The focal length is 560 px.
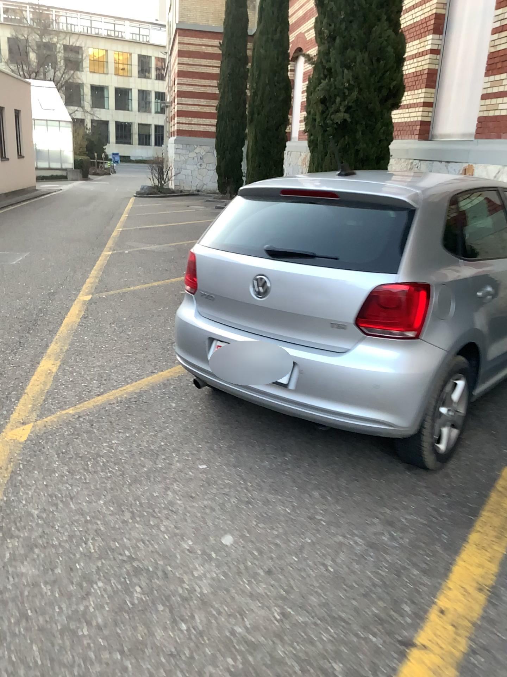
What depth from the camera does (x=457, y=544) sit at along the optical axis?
2301mm

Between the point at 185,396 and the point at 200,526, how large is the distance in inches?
53.5

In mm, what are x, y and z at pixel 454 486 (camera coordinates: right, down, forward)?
(991, 763, 2758)

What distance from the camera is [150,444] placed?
3.07 m

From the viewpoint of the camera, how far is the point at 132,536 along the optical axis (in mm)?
2303

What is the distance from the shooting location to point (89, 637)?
70.9 inches

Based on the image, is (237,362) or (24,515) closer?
(24,515)

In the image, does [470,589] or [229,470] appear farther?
[229,470]

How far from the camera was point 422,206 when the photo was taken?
8.23ft

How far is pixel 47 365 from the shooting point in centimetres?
393

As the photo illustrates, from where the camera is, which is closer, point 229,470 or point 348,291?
point 348,291

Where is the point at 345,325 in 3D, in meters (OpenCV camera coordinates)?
(0.43, -0.03, 2.56)

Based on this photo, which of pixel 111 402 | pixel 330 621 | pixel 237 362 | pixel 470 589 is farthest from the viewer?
pixel 111 402

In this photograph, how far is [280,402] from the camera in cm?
268

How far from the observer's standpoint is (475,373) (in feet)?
9.92

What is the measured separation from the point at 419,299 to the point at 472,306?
1.33 ft

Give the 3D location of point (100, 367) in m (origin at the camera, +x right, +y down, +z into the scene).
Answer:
(-1.09, 0.26, 4.04)

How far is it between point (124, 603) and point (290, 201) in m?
1.96

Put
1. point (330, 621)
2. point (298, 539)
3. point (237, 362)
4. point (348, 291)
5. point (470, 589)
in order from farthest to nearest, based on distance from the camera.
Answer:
point (237, 362), point (348, 291), point (298, 539), point (470, 589), point (330, 621)

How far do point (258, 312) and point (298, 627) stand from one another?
1.41 metres

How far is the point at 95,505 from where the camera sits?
2516 millimetres

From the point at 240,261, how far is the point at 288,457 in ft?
3.47

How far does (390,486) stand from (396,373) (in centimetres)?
69
